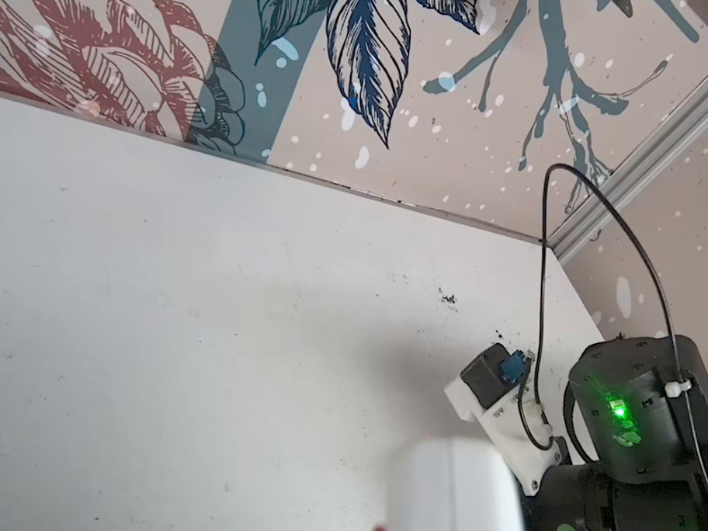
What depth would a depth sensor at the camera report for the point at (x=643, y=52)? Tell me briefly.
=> Approximately 678 millimetres.
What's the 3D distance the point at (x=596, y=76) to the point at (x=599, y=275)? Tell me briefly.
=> Close to 329 millimetres.
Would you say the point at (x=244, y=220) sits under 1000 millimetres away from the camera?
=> Yes.
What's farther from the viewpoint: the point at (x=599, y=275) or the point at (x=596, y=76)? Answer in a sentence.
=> That would be the point at (x=599, y=275).
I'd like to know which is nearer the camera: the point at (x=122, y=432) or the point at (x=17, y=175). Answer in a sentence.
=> The closer one is the point at (x=122, y=432).
